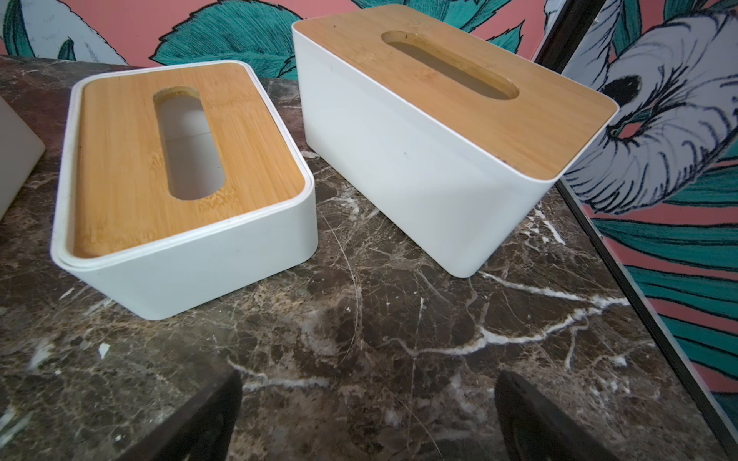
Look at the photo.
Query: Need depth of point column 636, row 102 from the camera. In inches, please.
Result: Looks like 10.8 inches.
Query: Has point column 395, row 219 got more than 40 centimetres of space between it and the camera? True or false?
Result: false
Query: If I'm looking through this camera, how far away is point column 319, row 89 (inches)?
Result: Around 7.9 inches.
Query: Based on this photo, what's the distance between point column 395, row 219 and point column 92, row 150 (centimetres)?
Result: The distance is about 20.1 centimetres.
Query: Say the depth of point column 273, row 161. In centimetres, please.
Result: Maybe 16.6 centimetres.
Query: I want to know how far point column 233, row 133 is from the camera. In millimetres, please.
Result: 178 millimetres, roughly.
